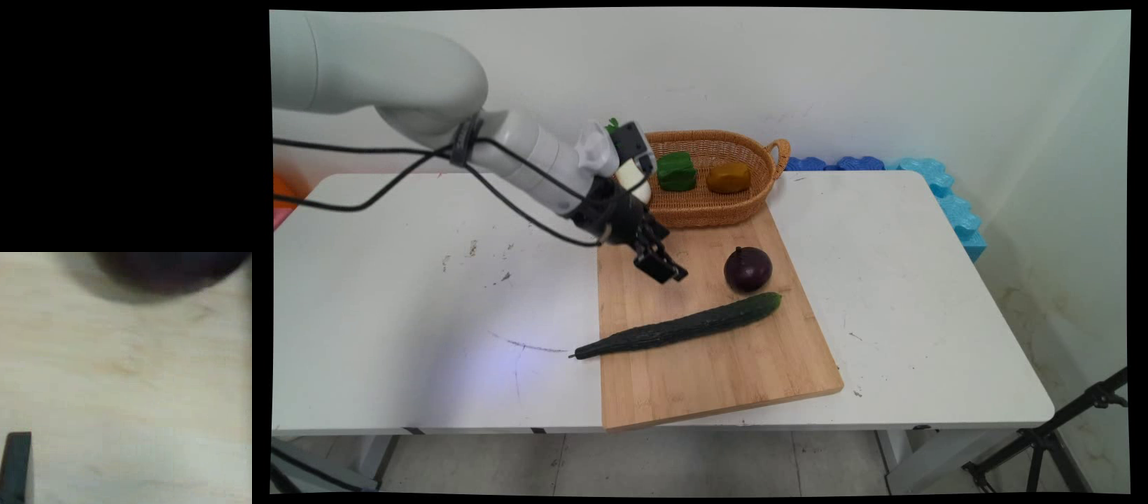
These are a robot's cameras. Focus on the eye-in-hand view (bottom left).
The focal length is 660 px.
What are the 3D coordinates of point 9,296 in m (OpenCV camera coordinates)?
(-0.056, -0.040, 0.319)

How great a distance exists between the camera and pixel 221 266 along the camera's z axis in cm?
28.9

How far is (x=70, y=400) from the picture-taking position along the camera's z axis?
1.004 feet

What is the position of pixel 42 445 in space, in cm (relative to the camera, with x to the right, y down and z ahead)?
(-3.8, 3.0, 29.8)

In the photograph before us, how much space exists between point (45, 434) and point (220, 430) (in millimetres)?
80

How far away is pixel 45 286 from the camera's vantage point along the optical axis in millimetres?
323

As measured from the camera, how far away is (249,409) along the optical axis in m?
0.314

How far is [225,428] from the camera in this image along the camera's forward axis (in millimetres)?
310

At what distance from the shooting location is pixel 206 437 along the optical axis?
0.307 m

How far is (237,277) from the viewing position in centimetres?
33.5

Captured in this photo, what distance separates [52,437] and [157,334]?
72mm

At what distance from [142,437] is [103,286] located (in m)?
0.078

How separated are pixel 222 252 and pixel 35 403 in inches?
4.17

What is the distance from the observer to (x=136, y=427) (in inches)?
12.01

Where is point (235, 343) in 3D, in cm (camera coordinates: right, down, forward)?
(5.2, -1.6, 32.4)

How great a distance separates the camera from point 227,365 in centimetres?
31.9

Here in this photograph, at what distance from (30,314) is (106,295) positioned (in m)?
0.038

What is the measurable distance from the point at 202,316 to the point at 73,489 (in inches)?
4.13
